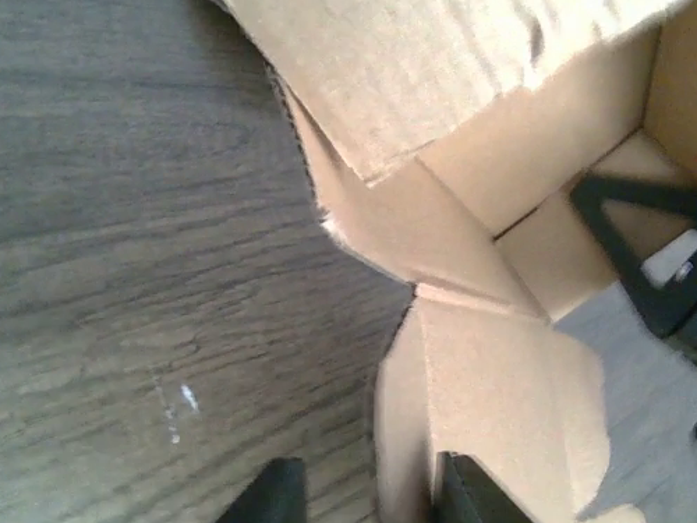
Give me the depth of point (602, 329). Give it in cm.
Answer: roughly 40.7 cm
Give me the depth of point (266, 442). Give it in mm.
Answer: roughly 241 mm
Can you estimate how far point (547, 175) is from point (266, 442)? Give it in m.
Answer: roughly 0.179 m
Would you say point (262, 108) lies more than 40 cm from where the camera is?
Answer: no
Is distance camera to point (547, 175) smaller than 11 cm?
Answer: no
